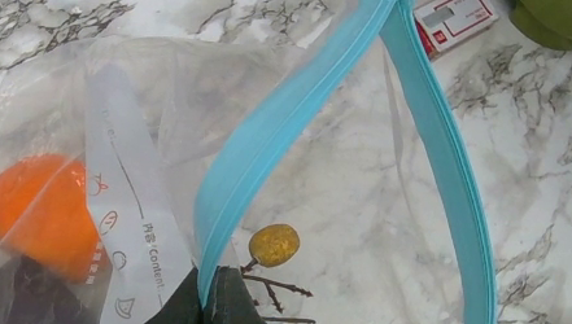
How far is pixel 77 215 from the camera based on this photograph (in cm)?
28.1

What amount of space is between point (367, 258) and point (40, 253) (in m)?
0.206

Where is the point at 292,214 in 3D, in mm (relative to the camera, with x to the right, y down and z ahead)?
(3, 35, 369)

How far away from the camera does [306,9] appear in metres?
0.419

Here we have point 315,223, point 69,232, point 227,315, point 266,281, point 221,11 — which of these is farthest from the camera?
point 221,11

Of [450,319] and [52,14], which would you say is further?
[450,319]

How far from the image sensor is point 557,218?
17.15 inches

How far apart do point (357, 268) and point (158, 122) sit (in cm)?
16.1

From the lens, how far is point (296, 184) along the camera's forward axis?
1.233ft

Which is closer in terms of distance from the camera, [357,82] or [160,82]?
[160,82]

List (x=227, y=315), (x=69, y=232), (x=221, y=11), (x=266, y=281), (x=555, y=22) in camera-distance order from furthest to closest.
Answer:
(x=555, y=22) > (x=221, y=11) > (x=266, y=281) > (x=69, y=232) > (x=227, y=315)

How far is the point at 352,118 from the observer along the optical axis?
404mm

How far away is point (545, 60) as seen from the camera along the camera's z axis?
0.478 m

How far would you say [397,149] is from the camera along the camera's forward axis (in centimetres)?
40.9

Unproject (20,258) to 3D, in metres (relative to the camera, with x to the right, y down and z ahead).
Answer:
(-0.143, 0.052, 0.288)

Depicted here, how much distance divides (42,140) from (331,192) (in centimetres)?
18.8

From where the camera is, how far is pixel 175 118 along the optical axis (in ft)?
1.183

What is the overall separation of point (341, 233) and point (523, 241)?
0.143m

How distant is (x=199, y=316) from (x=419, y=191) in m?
0.318

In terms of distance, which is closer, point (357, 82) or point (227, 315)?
point (227, 315)

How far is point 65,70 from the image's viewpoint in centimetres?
34.9

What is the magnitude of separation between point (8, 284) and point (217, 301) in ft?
0.742

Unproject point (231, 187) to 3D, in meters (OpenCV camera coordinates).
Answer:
(-0.012, 0.006, 0.122)
